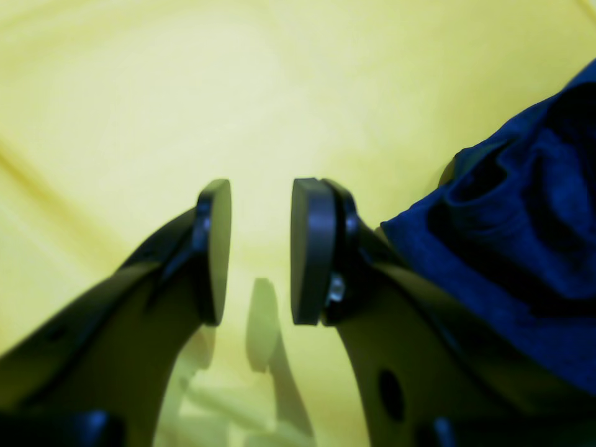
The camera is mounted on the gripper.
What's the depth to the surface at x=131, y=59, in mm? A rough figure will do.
About 205 mm
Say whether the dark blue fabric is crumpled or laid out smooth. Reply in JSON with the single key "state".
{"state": "crumpled"}
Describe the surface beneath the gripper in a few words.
a plain pale yellow surface
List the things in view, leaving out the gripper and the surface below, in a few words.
a dark blue cloth
